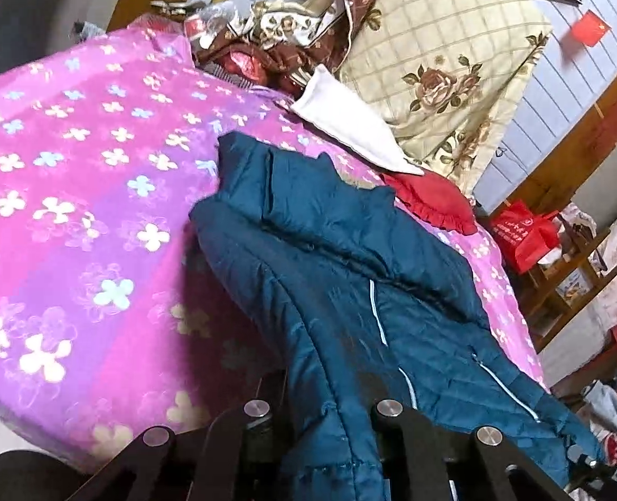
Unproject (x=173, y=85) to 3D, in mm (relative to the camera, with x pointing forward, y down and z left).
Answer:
(601, -362, 295)

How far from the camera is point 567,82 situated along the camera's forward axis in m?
1.010

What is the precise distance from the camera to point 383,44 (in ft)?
3.177

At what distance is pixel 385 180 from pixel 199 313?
2.272ft

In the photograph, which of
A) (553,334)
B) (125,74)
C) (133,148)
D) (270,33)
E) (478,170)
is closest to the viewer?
(133,148)

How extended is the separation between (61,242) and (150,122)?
29.4 centimetres

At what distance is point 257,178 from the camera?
1.267 ft

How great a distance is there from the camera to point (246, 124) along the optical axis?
2.106 ft

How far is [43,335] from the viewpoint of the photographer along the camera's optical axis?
193mm

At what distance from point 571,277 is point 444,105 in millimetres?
979

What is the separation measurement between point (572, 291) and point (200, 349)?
165.5cm

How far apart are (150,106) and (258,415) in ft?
1.936

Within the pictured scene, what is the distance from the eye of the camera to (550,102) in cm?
110.1

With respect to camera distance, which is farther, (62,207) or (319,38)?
(319,38)

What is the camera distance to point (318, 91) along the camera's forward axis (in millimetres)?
896

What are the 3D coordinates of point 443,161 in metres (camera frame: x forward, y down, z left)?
(1.146, -0.350, -0.516)

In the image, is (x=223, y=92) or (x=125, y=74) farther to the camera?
(x=223, y=92)

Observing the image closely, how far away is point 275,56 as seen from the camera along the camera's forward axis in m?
0.892

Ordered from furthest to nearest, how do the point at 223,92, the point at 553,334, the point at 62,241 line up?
the point at 553,334, the point at 223,92, the point at 62,241

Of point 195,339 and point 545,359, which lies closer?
point 195,339

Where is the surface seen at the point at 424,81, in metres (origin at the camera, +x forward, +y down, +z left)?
(1.017, -0.624, -0.414)

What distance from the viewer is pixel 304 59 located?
927 mm

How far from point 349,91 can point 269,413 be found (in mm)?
1067
